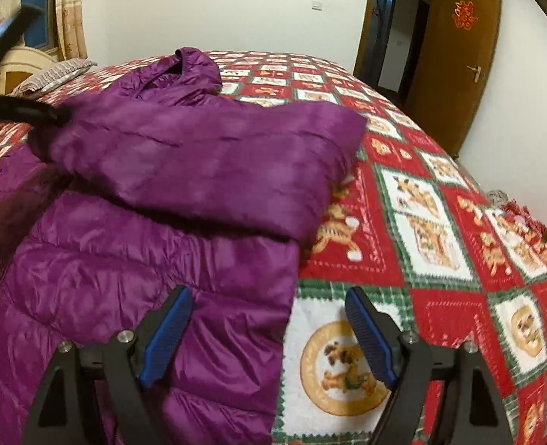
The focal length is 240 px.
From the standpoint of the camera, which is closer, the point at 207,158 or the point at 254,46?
the point at 207,158

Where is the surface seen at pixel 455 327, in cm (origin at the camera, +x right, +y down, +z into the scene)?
(12.5, 7.0, 11.2)

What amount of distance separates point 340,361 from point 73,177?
246 mm

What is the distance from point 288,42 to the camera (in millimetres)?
1580

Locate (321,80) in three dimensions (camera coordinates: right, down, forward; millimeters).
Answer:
(129, -371, 525)

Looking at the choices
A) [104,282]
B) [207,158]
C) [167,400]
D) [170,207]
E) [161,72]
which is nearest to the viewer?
[167,400]

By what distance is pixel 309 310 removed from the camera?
0.395 ft

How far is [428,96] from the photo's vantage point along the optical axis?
1743 mm

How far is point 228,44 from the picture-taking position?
1552 mm

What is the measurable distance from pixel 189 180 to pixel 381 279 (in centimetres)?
14.0

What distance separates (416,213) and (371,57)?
3.925 metres

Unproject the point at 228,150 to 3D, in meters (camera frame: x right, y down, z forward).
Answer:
(-0.032, -0.051, 0.160)

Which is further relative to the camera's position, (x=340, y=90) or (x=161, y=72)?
(x=340, y=90)

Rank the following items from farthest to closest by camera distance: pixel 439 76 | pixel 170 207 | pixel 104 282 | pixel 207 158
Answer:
pixel 439 76
pixel 207 158
pixel 170 207
pixel 104 282

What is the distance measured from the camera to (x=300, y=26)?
1469mm

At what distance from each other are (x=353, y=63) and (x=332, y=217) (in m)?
2.234

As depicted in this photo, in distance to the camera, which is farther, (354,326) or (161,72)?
(161,72)

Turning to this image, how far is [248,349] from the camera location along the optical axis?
0.312ft

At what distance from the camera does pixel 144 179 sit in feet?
0.491

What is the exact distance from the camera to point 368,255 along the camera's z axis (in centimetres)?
15.0

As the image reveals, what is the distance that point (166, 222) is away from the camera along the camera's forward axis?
0.453ft

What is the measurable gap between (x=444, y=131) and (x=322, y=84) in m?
1.908

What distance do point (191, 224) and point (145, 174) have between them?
2.31 inches
